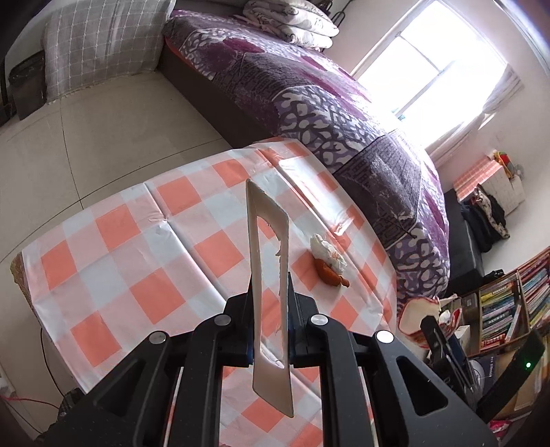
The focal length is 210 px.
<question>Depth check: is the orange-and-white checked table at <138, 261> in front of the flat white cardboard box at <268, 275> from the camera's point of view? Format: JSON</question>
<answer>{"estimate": true}</answer>
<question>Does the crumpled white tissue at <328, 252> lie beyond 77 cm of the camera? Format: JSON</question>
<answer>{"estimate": false}</answer>
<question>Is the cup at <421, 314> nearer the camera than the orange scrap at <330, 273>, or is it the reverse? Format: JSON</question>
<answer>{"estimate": "cup"}</answer>
